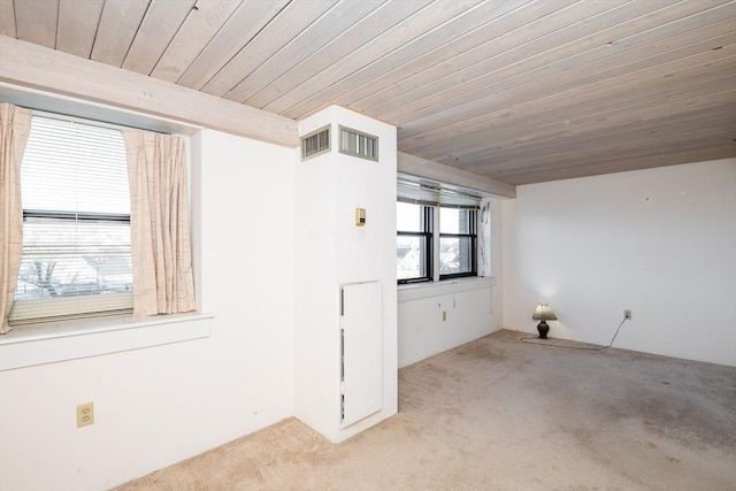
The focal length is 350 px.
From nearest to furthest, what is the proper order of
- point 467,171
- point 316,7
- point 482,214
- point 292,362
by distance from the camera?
point 316,7
point 292,362
point 467,171
point 482,214

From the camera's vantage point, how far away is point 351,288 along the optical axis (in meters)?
2.36

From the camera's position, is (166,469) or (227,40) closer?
(227,40)

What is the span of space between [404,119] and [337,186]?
2.50 feet

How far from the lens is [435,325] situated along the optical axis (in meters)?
4.22

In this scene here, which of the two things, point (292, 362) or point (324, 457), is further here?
point (292, 362)

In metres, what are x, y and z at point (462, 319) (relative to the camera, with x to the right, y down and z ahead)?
(1.27, 0.99, 4.65)

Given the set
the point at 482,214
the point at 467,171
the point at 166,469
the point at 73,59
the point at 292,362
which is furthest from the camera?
the point at 482,214

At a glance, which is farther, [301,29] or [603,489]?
[603,489]

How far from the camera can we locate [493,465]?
207cm

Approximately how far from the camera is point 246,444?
2273mm

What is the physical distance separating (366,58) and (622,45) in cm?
120

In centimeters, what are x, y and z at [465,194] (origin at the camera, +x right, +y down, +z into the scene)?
(137, -71, 489)

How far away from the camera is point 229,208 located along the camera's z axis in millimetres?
2340

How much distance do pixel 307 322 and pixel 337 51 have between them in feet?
5.73

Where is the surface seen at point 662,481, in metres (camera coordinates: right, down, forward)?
(1.63, 1.31, 1.92)

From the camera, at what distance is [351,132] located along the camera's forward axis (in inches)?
94.1

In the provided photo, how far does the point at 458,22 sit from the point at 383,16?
32 centimetres

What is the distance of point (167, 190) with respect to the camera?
2186mm

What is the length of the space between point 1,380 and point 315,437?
1.68 meters

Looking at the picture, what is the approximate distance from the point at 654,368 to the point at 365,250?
140 inches

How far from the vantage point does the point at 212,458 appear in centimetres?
213

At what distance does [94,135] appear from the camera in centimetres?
207
